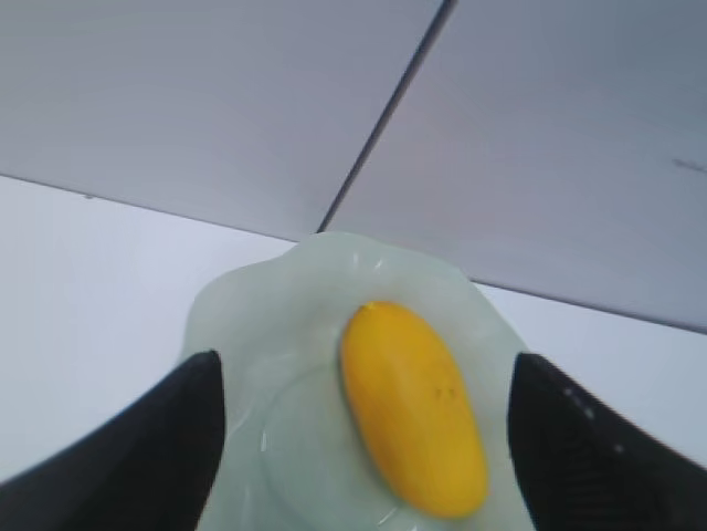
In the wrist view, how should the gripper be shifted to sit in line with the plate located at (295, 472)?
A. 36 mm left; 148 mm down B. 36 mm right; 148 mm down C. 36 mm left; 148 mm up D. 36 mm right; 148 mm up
A
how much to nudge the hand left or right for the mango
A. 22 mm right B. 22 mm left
A
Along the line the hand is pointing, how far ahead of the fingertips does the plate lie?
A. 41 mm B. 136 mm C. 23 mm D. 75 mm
B
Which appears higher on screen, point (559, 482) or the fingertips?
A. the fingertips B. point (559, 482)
A
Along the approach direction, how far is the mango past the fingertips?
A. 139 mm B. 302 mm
A
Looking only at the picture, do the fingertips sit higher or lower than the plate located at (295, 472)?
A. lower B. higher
B
